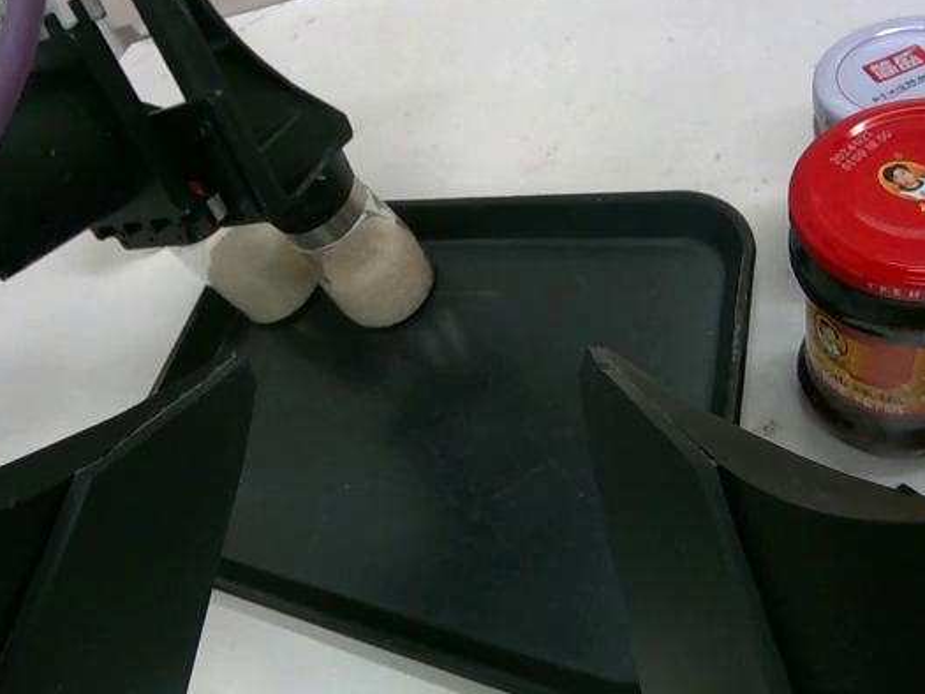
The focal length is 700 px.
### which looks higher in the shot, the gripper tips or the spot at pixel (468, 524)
The gripper tips

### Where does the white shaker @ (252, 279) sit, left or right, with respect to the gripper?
Left

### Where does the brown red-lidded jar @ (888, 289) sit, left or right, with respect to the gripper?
Right

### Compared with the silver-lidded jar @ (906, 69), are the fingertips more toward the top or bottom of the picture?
Bottom

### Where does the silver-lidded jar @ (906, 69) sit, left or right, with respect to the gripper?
Right

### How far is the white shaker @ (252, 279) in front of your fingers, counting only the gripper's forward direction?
Approximately 19.1 centimetres

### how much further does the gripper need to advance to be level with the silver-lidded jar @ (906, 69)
Approximately 14.0 centimetres

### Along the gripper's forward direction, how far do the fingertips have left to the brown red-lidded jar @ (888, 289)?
Approximately 3.1 centimetres

